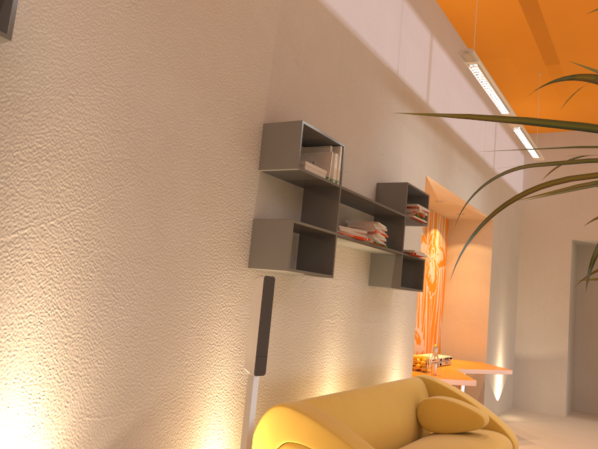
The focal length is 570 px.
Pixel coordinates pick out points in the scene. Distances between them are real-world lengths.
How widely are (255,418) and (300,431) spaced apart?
0.47 m

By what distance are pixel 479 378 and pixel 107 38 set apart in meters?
6.52

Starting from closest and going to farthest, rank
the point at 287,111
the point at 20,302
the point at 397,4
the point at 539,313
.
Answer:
1. the point at 20,302
2. the point at 287,111
3. the point at 397,4
4. the point at 539,313

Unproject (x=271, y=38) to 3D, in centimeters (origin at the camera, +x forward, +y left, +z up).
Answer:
(318, 15, 103)

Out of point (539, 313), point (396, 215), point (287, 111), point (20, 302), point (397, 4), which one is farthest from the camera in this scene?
point (539, 313)

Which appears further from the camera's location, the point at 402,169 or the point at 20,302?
the point at 402,169

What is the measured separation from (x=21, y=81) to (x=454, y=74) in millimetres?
4930

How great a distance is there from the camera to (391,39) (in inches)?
181

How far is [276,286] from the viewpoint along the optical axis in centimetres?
327

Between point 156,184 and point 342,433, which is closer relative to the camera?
point 156,184

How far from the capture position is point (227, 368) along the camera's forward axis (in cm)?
291

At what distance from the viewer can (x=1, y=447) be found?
1920mm

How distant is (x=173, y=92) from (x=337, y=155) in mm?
1128

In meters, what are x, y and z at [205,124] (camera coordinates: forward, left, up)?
(2.73, 0.44, 0.48)

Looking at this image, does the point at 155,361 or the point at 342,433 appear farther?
the point at 342,433

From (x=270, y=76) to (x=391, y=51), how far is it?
1765 mm

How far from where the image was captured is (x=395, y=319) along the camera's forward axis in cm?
476

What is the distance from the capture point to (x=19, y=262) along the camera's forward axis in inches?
77.2

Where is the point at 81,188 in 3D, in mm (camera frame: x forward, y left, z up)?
(2160, 814, 136)

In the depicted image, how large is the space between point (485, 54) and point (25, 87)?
567cm

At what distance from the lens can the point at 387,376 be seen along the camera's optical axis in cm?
463

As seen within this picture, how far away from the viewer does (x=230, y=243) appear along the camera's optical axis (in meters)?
2.91

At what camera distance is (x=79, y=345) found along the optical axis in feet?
7.11
